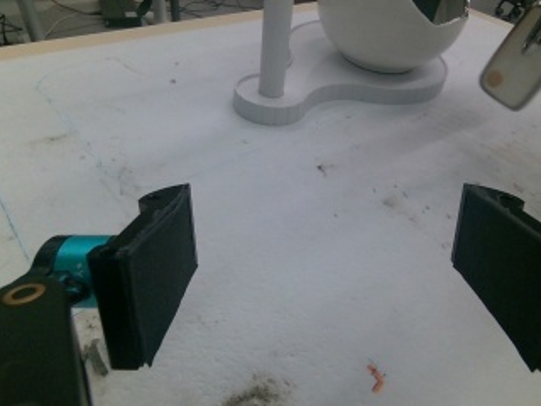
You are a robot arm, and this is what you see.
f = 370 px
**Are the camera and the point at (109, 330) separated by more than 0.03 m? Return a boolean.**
true

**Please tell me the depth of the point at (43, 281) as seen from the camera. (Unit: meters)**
approximately 0.070 m

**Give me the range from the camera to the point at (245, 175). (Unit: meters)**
approximately 0.240 m

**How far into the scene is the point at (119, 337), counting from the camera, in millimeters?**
approximately 74 mm

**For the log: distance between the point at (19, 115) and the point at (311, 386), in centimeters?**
approximately 26.1 cm

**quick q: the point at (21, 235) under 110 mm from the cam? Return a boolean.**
false

